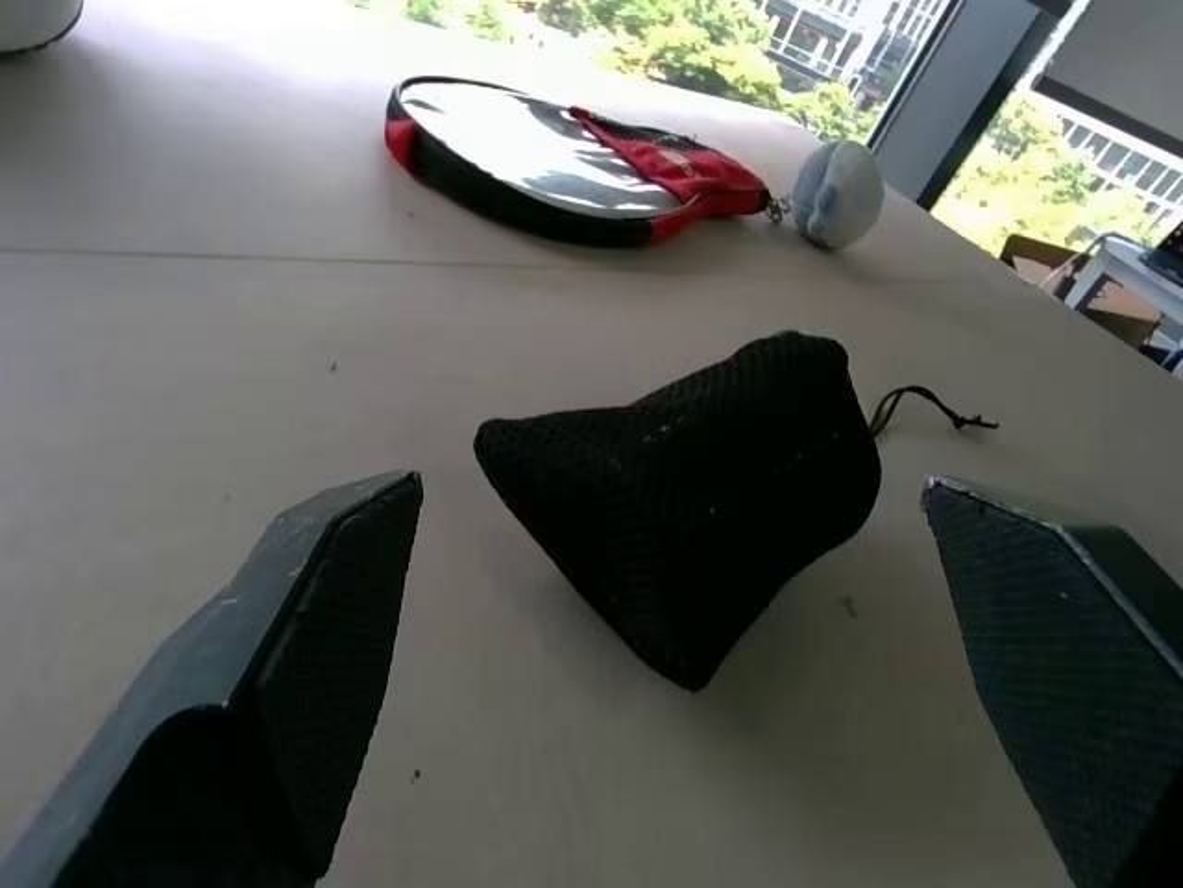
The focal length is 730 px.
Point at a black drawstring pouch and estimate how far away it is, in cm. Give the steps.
Pixel: (679, 504)
Edge pixels: (659, 391), (733, 643)
Span in the image = √((733 - 659)² + (643 - 391)²) = 263 px
True span ≈ 6.9 cm
Depth = focal length × true span / span in the image = 730 × 6.9 / 263 = 19.2 cm
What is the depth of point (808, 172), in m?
0.50
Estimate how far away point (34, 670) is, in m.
0.13
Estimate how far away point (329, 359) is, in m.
0.22
